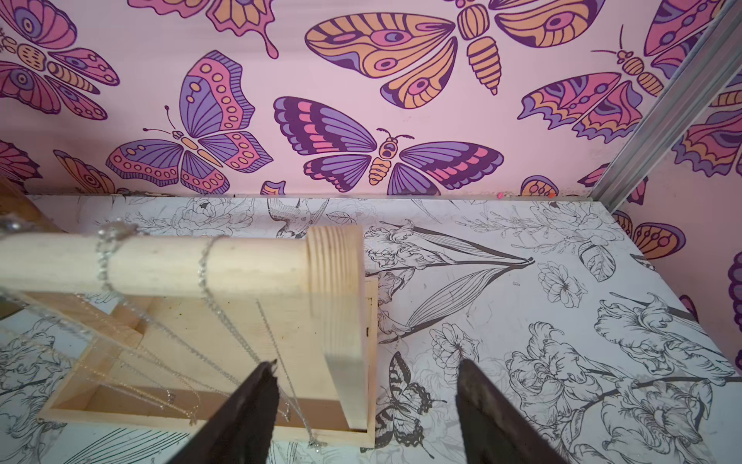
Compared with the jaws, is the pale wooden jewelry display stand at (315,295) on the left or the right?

Left

